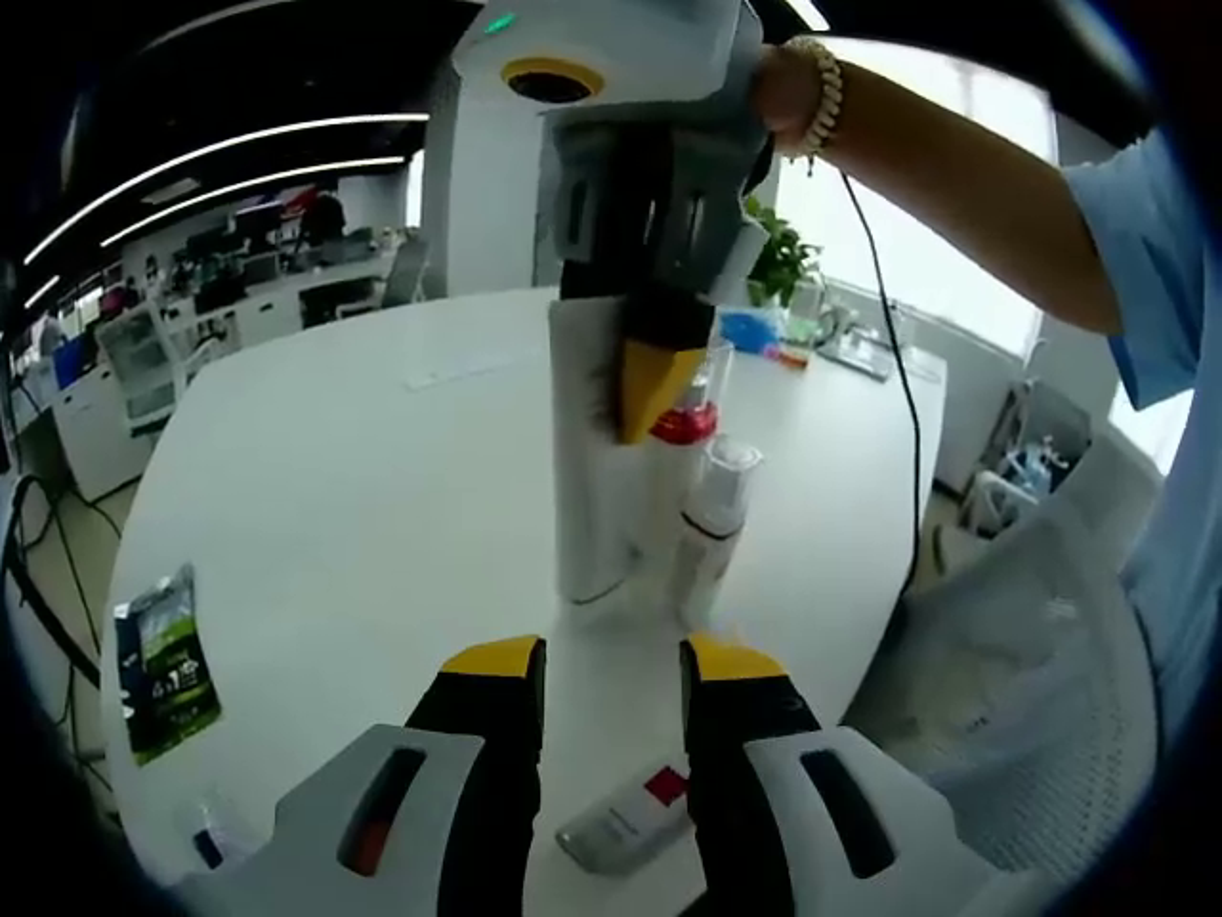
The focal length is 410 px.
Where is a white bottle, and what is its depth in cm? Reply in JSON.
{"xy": [715, 507], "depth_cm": 19.1}
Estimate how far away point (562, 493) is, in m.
0.174
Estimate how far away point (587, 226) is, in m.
0.137
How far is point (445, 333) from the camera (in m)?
0.724
